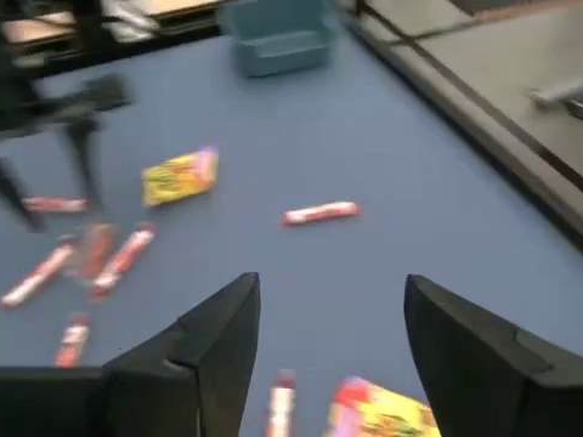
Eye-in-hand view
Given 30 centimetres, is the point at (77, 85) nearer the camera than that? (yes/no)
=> No
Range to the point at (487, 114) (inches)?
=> 72.1 inches
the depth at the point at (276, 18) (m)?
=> 0.578 metres
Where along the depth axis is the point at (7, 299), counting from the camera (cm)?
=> 33.9 centimetres
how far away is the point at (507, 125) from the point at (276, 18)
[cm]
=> 158.3 centimetres
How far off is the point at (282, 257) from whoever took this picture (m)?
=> 0.373 metres
